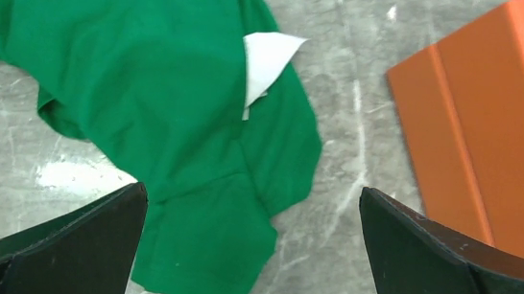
**If someone blew on the orange box at (485, 99) from the side facing away from the middle of the photo, which way would it drift in the image, left or right?
A: right
B: left**
B

**Scanning the photo from its right edge to its left, does the centre come after or before the orange box at (485, 99)?
A: after
B: before**
A

**Does a rightward nudge carry the green cloth at (127, 13) toward the centre or away from the centre of the image?
A: toward the centre
B: away from the centre**
A

**Suppose the green cloth at (127, 13) gets flicked horizontally so it leaves the picture as soon as possible. Does it go left or right?
A: left
B: right**
A

